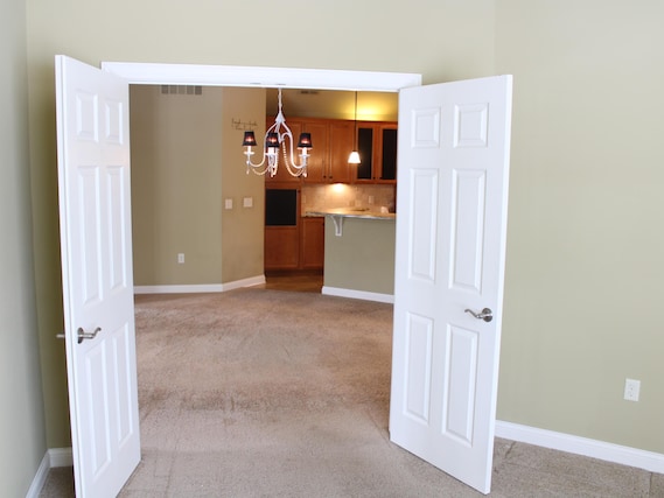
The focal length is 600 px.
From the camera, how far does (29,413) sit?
287cm

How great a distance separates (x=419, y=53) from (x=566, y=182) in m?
1.08

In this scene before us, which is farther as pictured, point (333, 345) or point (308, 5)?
point (333, 345)

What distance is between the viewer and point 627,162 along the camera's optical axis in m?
3.14

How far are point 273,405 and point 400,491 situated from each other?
1308 mm

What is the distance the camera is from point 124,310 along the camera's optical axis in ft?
9.66

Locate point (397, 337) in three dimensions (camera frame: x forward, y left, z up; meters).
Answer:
(3.41, -0.37, -0.51)

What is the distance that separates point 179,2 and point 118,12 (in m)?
0.31

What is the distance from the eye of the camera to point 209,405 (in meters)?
4.02

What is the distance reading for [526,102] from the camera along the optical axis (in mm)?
3352

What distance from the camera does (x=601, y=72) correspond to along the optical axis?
3156 millimetres

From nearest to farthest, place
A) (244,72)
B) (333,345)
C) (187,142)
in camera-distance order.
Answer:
(244,72) < (333,345) < (187,142)

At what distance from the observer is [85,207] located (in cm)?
247

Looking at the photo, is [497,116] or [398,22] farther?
[398,22]

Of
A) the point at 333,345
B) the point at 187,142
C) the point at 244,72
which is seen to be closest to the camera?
the point at 244,72

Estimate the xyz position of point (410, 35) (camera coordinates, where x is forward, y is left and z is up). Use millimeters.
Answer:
(3278, -430, 1175)

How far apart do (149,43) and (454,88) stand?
61.5 inches

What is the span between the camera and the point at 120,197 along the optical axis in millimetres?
2876

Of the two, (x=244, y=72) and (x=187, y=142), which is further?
(x=187, y=142)

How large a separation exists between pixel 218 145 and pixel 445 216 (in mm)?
4899

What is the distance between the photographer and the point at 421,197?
3.17 meters

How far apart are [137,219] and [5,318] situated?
4941mm

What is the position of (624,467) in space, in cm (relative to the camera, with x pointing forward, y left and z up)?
(326, -161, -120)
